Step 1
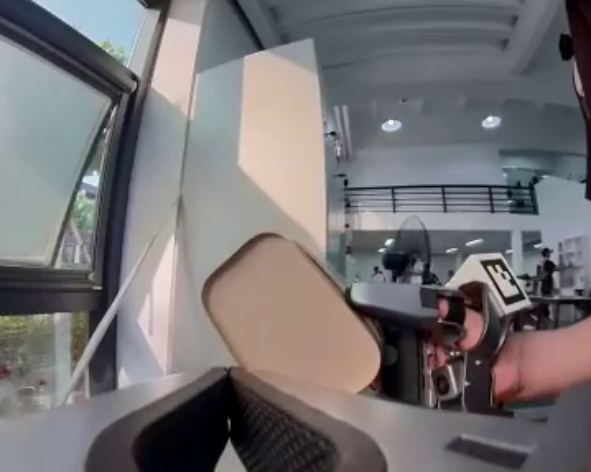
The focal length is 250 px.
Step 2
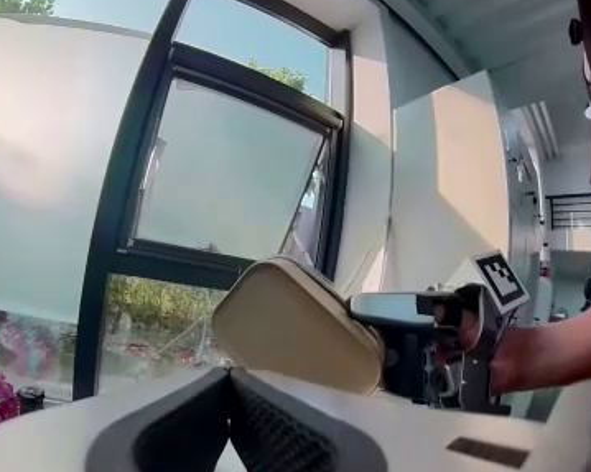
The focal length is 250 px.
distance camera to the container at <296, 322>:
0.226 m
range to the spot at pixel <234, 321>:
0.233 m
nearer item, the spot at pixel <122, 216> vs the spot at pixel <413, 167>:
the spot at pixel <122, 216>
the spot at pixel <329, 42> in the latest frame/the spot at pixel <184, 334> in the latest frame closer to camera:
the spot at pixel <184, 334> in the latest frame
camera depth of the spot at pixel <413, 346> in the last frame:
0.237 m
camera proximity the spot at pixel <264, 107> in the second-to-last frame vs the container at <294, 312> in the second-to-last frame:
the container at <294, 312> in the second-to-last frame
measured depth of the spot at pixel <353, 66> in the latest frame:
1.332 m
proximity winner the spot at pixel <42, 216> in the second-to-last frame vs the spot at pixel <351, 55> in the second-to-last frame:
the spot at pixel <42, 216> in the second-to-last frame
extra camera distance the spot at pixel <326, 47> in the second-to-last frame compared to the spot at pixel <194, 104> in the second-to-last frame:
1.098 m
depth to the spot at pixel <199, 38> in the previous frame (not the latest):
0.806 m
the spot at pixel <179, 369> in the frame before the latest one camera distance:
0.608 m
